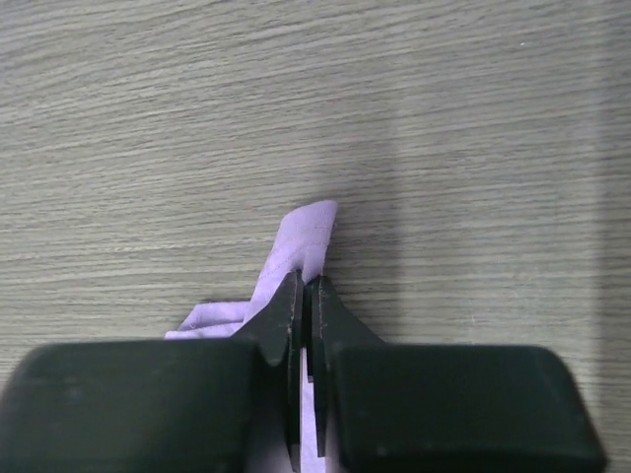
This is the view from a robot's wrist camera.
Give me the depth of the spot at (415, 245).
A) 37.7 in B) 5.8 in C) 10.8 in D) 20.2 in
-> B
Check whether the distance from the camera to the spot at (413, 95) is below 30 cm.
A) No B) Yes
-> B
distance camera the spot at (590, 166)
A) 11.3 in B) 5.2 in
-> B
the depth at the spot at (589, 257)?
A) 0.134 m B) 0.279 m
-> A
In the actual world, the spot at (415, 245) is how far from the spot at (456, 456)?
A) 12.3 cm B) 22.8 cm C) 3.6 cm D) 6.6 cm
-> A
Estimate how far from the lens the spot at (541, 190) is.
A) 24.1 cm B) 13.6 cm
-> B
